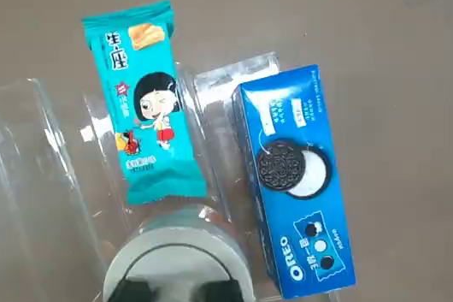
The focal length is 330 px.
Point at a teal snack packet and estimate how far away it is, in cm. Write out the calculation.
Position in the image: (127, 41)
Opposite edges: (126, 10), (166, 195)
Size in pixels = √((166 - 126)² + (195 - 10)²) = 189 px
Actual size ≈ 11.8 cm
Depth = focal length × actual size / size in pixels = 330 × 11.8 / 189 = 20.6 cm
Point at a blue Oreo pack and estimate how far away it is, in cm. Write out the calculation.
Position in the image: (281, 118)
Opposite edges: (273, 75), (314, 293)
Size in pixels = √((314 - 273)² + (293 - 75)²) = 222 px
Actual size ≈ 17.2 cm
Depth = focal length × actual size / size in pixels = 330 × 17.2 / 222 = 25.6 cm
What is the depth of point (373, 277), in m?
0.355
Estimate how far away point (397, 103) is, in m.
0.330
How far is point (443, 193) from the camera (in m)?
0.343
